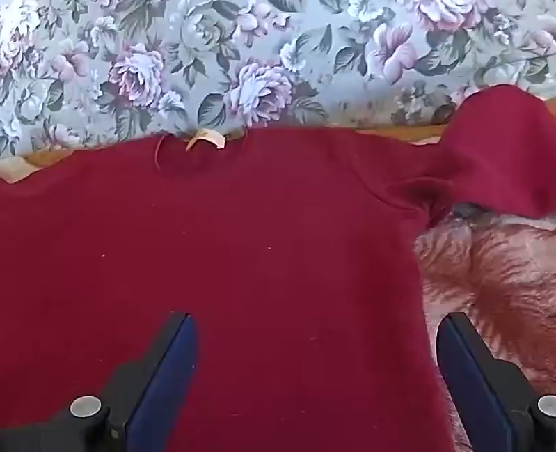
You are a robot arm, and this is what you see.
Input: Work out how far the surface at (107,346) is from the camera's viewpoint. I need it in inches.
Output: 8.4 in
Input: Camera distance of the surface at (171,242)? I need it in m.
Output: 0.292 m
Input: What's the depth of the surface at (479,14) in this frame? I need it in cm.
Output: 40.3 cm
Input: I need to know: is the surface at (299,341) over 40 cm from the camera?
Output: no
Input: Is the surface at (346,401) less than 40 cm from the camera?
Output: yes
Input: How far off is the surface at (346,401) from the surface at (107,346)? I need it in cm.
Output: 12.9 cm
